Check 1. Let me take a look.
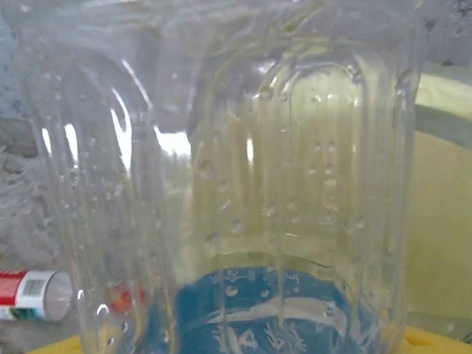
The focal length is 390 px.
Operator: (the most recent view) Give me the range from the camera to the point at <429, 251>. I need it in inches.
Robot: 15.6 inches
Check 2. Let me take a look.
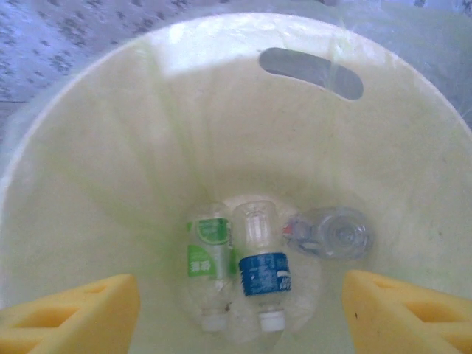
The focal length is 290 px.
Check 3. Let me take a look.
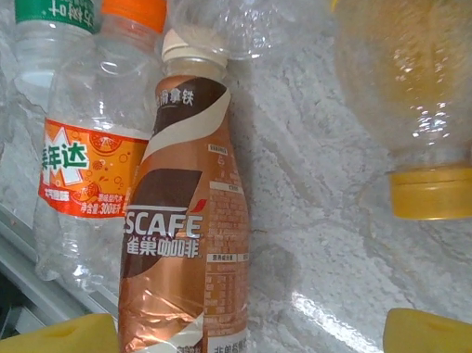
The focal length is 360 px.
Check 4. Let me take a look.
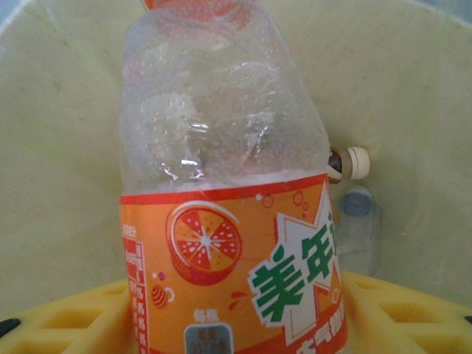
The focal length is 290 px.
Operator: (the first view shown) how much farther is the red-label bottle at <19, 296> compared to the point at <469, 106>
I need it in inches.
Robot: 7.1 inches
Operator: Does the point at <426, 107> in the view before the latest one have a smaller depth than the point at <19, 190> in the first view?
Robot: yes
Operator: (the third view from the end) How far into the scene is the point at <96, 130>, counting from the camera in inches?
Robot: 8.5 inches
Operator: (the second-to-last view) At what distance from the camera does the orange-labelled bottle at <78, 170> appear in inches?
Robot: 6.6 inches
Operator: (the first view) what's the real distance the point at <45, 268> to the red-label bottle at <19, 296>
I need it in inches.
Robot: 3.7 inches
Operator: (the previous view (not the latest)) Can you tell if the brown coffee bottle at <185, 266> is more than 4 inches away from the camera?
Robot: yes
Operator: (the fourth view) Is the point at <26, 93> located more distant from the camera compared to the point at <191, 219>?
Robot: yes
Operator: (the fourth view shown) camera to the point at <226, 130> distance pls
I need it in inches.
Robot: 2.9 inches
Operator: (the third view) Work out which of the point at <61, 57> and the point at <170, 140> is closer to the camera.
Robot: the point at <170, 140>
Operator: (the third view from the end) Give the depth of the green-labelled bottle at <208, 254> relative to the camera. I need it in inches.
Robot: 14.8 inches
